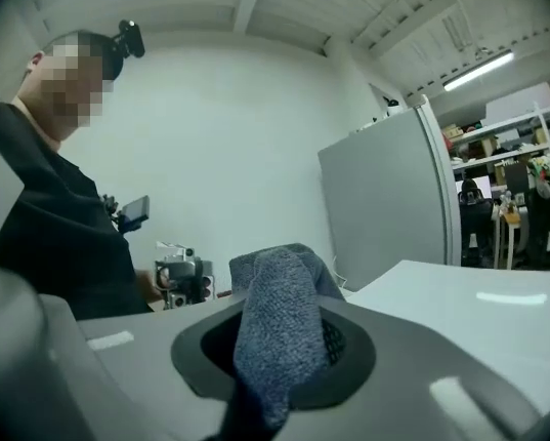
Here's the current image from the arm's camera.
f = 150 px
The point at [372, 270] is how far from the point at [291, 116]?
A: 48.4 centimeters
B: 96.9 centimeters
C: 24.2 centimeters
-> B: 96.9 centimeters
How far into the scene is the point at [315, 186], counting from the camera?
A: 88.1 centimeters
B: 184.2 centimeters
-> A: 88.1 centimeters
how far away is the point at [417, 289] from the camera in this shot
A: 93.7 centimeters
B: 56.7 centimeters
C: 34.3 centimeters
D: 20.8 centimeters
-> D: 20.8 centimeters
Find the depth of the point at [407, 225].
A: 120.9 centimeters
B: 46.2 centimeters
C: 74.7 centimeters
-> B: 46.2 centimeters
